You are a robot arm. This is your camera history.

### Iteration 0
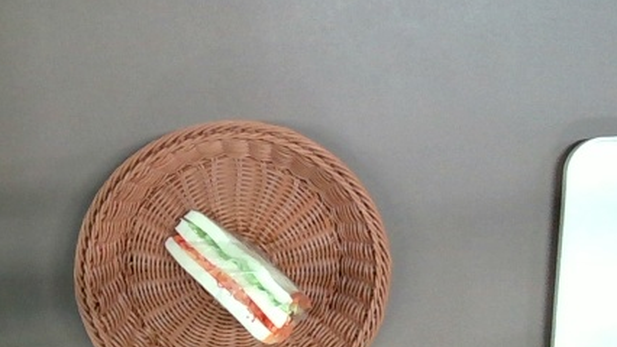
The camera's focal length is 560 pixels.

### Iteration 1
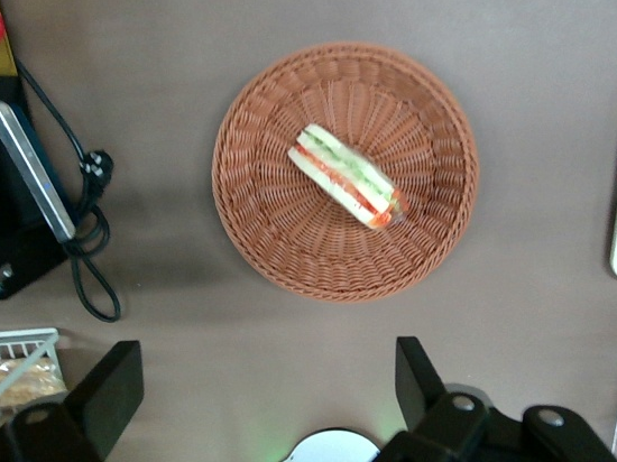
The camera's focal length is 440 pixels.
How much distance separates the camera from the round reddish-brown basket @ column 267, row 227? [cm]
53.4 cm
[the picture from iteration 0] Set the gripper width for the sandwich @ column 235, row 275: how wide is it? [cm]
5.4 cm
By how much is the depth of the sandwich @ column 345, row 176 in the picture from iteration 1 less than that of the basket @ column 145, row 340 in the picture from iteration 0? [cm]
12.6 cm
